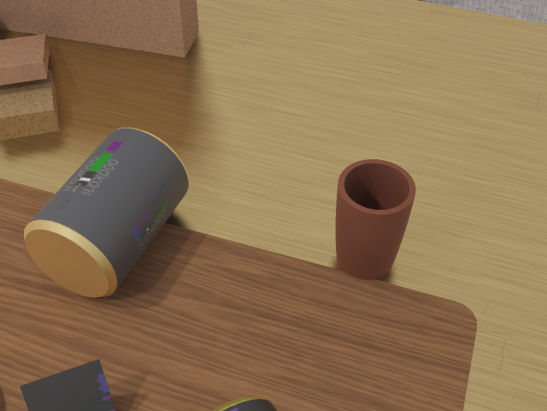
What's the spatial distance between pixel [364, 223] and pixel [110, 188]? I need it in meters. Roughly 0.174 metres.
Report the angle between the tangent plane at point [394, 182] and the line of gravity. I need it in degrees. Roughly 1°.
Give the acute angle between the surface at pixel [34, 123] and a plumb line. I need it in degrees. Roughly 0°.
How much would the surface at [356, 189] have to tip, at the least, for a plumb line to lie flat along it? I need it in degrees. Roughly 2°.
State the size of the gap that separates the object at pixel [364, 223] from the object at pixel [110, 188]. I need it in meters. Roughly 0.116 metres.
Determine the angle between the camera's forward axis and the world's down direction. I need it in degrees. Roughly 43°.
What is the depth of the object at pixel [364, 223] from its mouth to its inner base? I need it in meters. Roughly 0.074 metres.
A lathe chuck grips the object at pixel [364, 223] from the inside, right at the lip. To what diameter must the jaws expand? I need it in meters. Roughly 0.044 metres.
